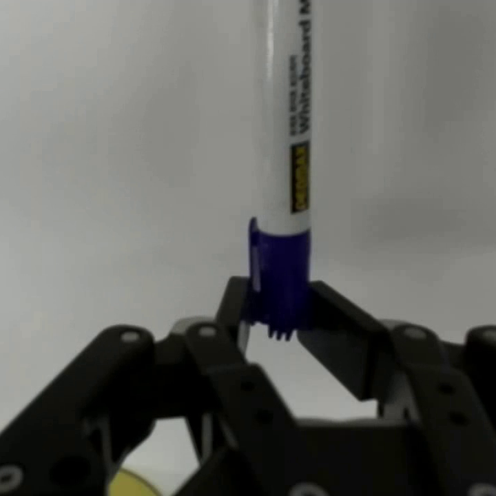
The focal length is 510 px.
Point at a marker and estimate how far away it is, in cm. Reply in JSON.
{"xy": [284, 21], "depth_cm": 12.0}
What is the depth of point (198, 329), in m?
0.127
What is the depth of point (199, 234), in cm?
22.9
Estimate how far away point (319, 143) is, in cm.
19.5
